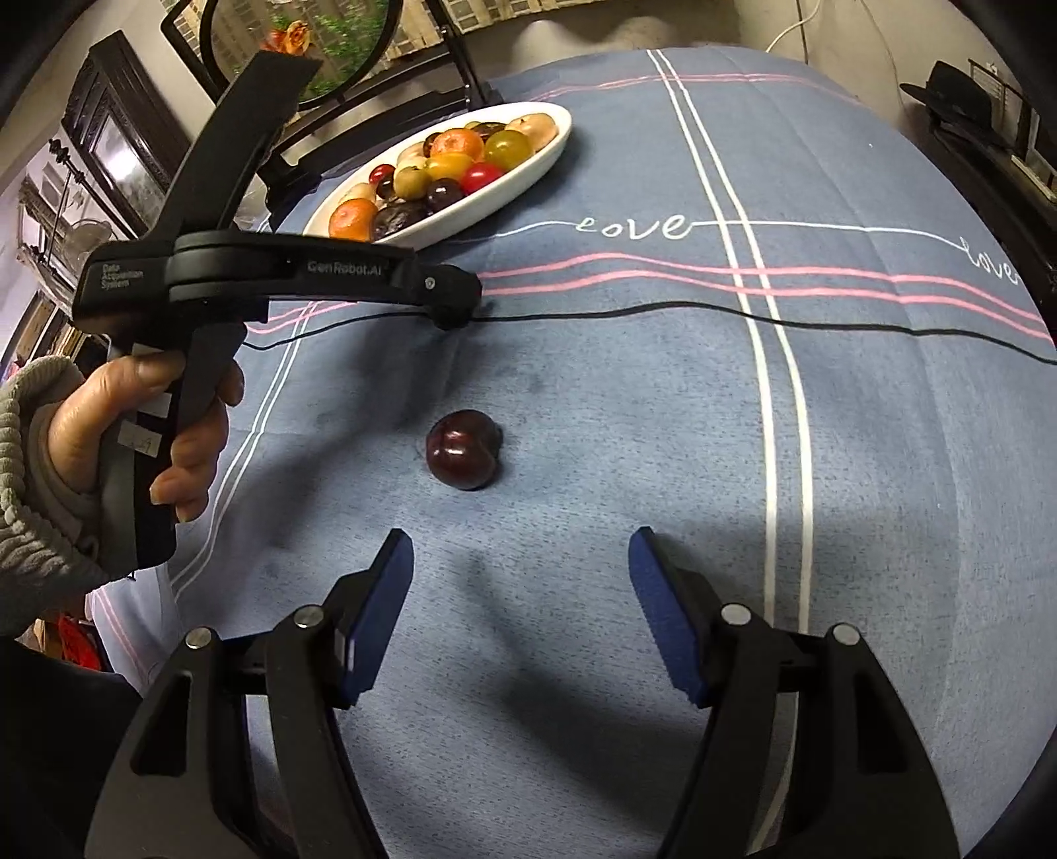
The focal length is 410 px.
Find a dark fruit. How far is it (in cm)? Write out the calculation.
Location: (464, 443)
Opposite edges: (457, 488), (468, 409)
Span in the image = sqrt((468 - 457)**2 + (488 - 409)**2) = 80 px
Real span ~ 3.1 cm
Distance from the camera = focal length * real span / span in the image = 410 * 3.1 / 80 = 15.9 cm
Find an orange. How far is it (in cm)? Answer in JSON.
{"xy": [350, 222], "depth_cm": 27.0}
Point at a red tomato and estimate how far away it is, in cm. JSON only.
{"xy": [482, 174], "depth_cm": 23.9}
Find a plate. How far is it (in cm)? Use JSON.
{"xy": [475, 207], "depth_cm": 22.2}
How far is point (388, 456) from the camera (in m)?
0.187
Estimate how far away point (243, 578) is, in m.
0.179
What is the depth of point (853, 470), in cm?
10.7
